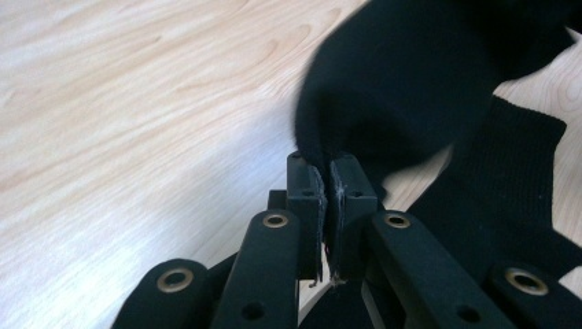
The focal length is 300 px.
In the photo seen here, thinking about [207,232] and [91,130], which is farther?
[91,130]

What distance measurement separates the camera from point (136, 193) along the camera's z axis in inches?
6.66

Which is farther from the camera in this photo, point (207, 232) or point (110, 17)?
point (110, 17)

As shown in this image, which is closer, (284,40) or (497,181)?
(497,181)

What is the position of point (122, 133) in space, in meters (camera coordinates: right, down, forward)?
(-0.106, -0.019, 0.188)

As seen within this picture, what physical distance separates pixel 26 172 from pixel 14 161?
0.011 meters

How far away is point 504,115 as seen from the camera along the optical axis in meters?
0.238

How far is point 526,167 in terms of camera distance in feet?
0.712

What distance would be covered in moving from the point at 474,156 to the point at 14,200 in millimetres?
289

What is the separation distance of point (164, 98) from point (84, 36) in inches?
3.60

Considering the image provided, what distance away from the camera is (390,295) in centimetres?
6.7

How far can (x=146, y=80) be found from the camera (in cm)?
21.4

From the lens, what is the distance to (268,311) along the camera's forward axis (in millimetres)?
49

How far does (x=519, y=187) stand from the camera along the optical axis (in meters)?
0.206

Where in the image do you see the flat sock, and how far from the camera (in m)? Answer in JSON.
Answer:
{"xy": [494, 199], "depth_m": 0.197}

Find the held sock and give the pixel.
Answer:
(383,76)

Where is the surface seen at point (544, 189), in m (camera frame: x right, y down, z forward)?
(0.180, 0.018, 0.209)

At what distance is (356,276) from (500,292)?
36 mm

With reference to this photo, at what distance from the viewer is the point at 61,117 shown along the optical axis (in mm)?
188
